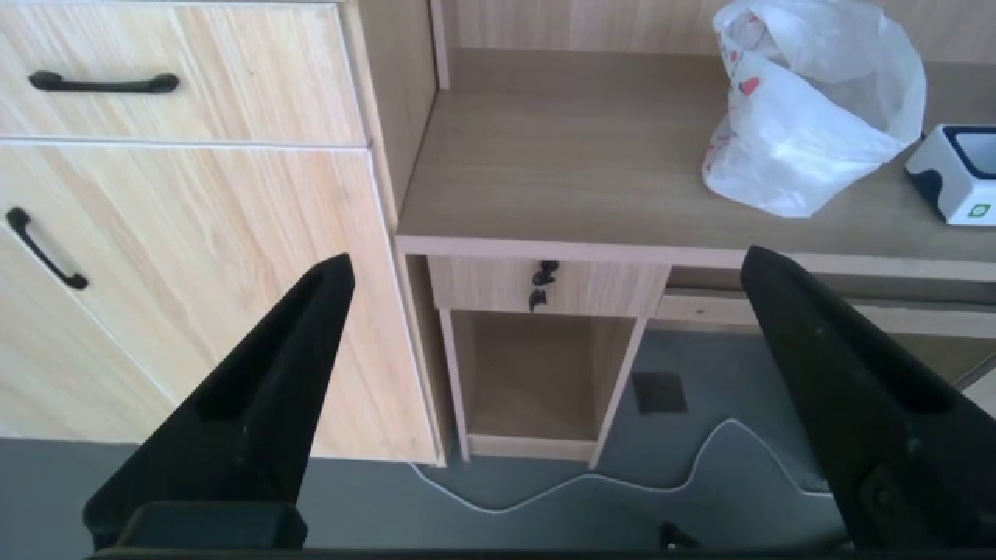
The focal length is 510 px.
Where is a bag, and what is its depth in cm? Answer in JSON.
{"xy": [820, 59], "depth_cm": 68.7}
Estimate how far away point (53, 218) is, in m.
0.570
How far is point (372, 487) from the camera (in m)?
1.057
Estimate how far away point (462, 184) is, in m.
0.632
